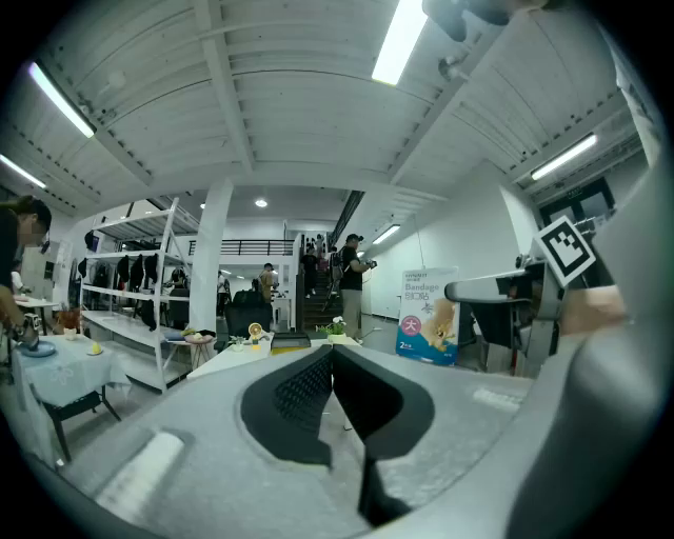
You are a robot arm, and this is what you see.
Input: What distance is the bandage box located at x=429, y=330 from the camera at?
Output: 19 centimetres
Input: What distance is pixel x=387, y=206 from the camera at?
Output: 315 centimetres
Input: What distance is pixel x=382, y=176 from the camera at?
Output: 217 centimetres
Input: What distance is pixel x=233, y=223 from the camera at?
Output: 727 centimetres
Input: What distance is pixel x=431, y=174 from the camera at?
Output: 216 centimetres
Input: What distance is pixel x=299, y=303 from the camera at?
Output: 355 centimetres
